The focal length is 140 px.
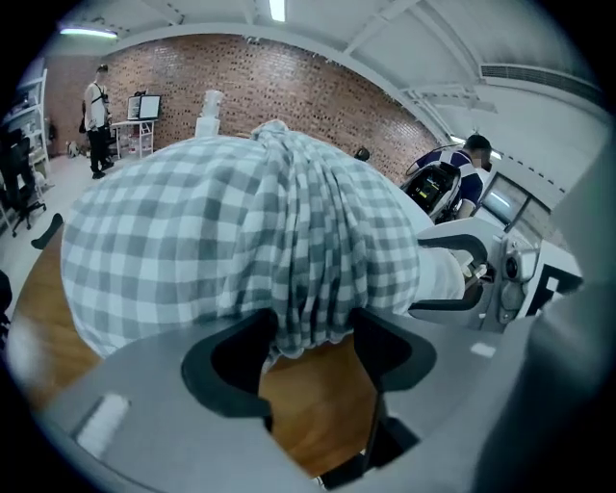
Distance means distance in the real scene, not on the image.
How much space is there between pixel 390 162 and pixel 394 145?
1.339ft

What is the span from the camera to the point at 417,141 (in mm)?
2774

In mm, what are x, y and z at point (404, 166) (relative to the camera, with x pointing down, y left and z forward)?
(-2043, -2402, 3199)

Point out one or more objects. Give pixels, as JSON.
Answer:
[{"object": "gathered checked hem", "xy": [303, 309]}]

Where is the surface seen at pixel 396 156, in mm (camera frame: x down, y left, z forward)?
(-2153, -2040, 2996)

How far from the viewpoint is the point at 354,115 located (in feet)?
7.483

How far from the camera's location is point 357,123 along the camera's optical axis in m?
2.404

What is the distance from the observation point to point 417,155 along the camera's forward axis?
3041 millimetres

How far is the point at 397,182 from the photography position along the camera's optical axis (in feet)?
11.440

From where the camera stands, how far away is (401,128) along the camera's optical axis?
253.9 cm

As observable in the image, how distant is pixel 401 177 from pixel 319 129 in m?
2.543

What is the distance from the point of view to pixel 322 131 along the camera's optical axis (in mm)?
2425

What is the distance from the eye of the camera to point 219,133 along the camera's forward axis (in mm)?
2042
